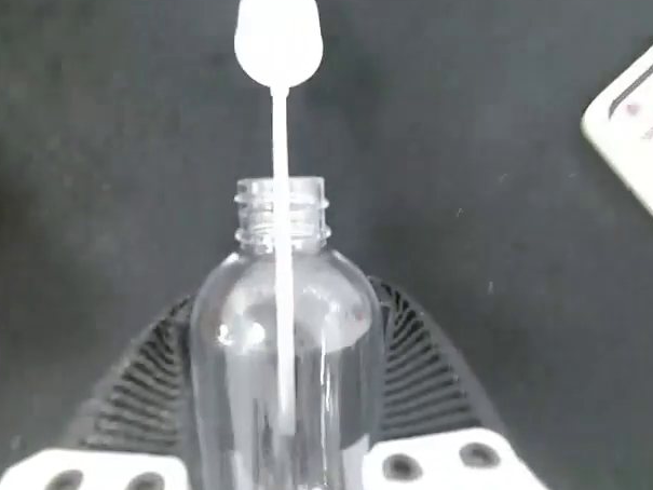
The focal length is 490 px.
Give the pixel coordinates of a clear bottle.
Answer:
(286, 351)

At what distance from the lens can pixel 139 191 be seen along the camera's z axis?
0.15 metres

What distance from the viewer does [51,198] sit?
0.14m

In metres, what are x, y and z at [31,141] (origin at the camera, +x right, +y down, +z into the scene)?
(-0.088, -0.031, 0.145)

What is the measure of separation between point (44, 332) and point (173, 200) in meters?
0.05

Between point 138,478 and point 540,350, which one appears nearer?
point 138,478

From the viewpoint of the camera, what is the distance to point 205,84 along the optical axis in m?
0.15

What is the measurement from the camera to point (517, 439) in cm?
15.4

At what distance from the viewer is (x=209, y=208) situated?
5.85 inches

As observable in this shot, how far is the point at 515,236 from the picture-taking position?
0.16 m

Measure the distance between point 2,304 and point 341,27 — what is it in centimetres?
13.6

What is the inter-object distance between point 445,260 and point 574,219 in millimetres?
48

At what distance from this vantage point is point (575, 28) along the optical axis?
181 mm

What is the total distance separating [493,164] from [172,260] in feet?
0.36

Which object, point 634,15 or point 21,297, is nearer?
point 21,297

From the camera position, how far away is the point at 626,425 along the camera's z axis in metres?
0.16

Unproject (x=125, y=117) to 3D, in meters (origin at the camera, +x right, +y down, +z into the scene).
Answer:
(-0.062, -0.040, 0.150)
